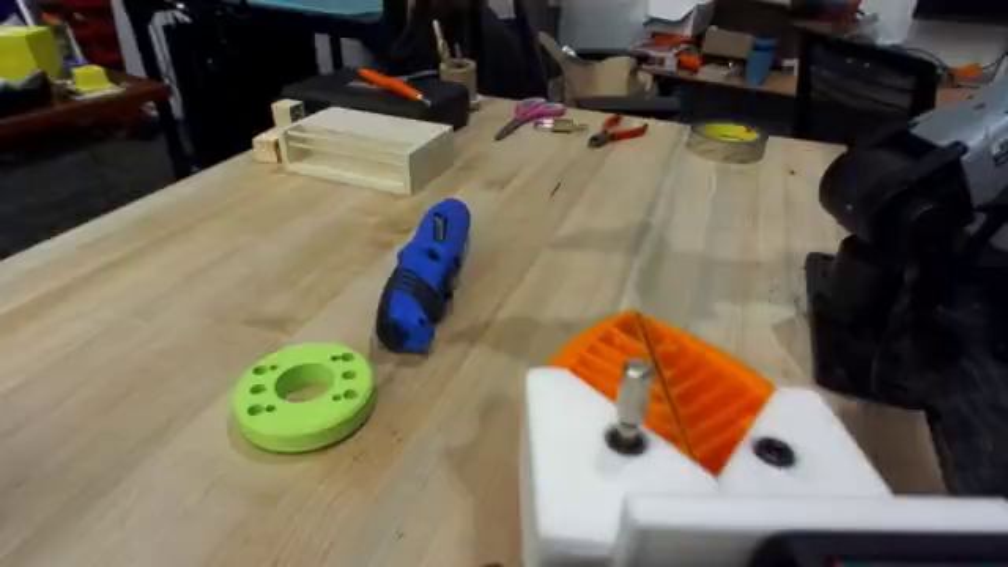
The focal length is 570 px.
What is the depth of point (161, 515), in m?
0.316
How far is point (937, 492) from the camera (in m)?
0.339
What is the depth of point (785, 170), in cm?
76.0
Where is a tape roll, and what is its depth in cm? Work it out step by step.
Pixel: (730, 142)
Edges: (691, 137), (764, 147)
Span in the image = √((764 − 691)² + (147 − 137)²) = 74 px
Real span ≈ 9.8 cm
Depth = focal length × real span ÷ span in the image = 570 × 9.8 ÷ 74 = 75.5 cm
